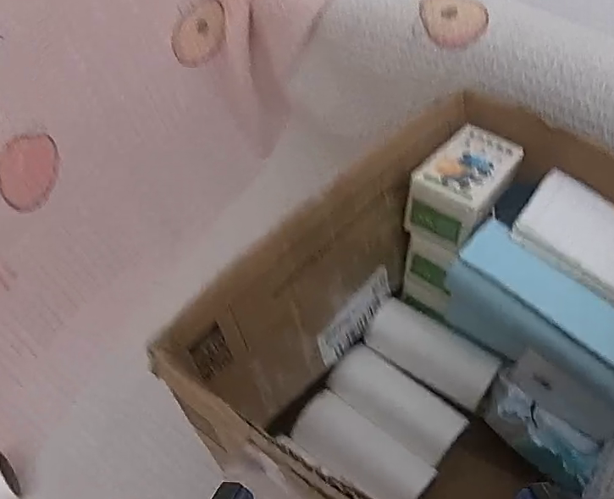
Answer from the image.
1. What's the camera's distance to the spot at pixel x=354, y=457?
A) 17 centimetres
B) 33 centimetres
B
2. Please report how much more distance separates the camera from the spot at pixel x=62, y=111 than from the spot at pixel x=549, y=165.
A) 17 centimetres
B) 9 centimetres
B
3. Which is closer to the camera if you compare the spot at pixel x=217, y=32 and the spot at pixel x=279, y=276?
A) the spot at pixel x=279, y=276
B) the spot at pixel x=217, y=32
A
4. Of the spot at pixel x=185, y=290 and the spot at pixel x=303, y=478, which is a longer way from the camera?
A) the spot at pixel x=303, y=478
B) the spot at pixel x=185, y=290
B
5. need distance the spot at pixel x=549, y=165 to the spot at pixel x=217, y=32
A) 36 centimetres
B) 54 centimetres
A
